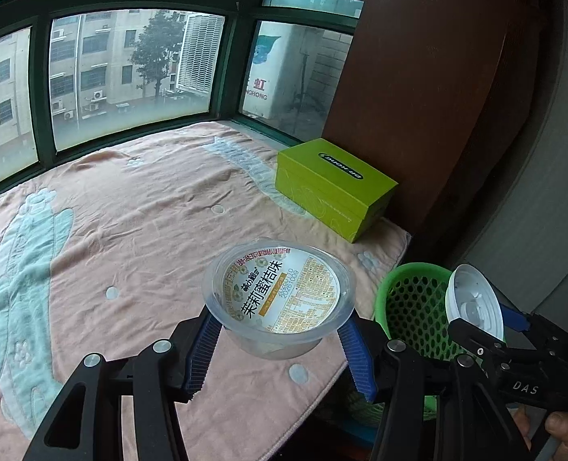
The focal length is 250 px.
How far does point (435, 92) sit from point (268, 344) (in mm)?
501

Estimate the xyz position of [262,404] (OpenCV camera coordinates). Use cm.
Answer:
(-2.1, 17.8, 21.0)

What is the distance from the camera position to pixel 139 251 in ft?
1.053

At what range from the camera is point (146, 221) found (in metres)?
0.368

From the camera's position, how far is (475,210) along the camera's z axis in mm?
655

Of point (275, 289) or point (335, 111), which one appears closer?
point (275, 289)

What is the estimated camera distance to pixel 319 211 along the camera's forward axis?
0.463 m

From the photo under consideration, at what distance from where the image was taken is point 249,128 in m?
0.797

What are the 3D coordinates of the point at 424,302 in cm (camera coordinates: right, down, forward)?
(27.0, 13.6, 40.8)

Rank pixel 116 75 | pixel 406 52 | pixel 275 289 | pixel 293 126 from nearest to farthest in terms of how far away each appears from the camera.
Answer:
pixel 275 289 < pixel 406 52 < pixel 116 75 < pixel 293 126

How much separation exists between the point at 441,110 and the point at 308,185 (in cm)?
30.7

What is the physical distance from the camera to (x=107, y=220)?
0.348m

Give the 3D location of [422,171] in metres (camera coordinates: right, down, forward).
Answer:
(0.283, -0.121, 0.443)

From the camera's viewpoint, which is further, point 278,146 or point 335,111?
point 278,146

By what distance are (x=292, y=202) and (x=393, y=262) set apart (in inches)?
9.07

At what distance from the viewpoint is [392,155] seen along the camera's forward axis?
47.1 centimetres

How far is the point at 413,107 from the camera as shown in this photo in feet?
1.305

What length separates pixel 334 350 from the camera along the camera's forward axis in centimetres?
27.5

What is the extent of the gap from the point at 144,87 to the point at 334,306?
778mm

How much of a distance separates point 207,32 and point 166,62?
17.4cm

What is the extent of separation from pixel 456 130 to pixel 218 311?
49.8 centimetres

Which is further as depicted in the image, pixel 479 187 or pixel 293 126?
pixel 293 126

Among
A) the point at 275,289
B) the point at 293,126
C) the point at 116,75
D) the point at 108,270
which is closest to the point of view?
the point at 275,289
